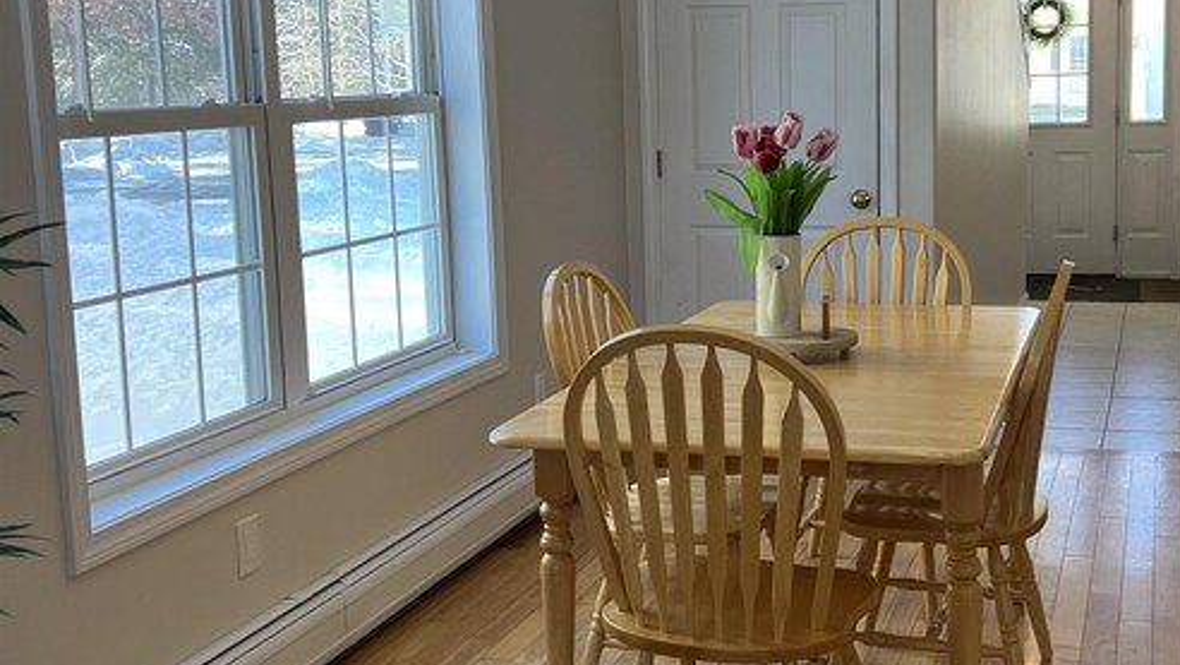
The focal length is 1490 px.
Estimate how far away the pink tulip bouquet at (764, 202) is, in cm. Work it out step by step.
Edges: (832, 129), (745, 269)
Physical size ≈ 33.4 cm
Apparent size = √((832 - 745)² + (269 - 129)²) = 165 px
Depth = focal length × physical size / apparent size = 1490 × 33.4 / 165 = 301.6 cm
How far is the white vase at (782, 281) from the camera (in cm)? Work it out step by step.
Edges: (779, 236), (778, 340)
Physical size ≈ 22.0 cm
Apparent size = √((779 - 778)² + (340 - 236)²) = 104 px
Depth = focal length × physical size / apparent size = 1490 × 22.0 / 104 = 315.2 cm
